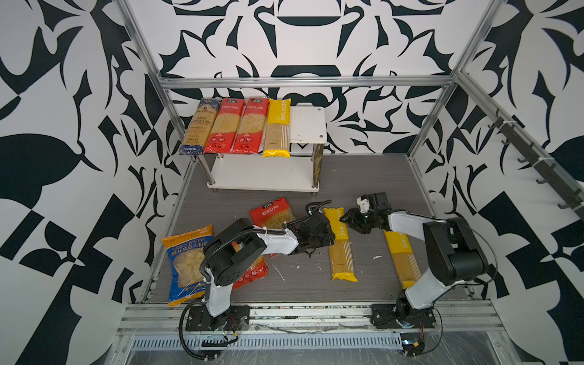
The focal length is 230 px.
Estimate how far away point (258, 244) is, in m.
0.50
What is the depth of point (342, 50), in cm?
88.4
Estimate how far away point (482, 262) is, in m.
0.48
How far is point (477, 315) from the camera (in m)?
0.77
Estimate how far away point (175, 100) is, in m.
1.03
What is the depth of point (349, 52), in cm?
88.8
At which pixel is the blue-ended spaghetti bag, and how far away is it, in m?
(198, 129), 0.801 m
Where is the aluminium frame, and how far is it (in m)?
(169, 82), 0.946 m
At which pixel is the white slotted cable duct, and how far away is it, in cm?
(376, 340), 72.0 cm
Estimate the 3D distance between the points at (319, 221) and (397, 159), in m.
0.76
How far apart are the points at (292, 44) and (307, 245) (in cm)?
72.6
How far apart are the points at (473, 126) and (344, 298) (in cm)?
79.5
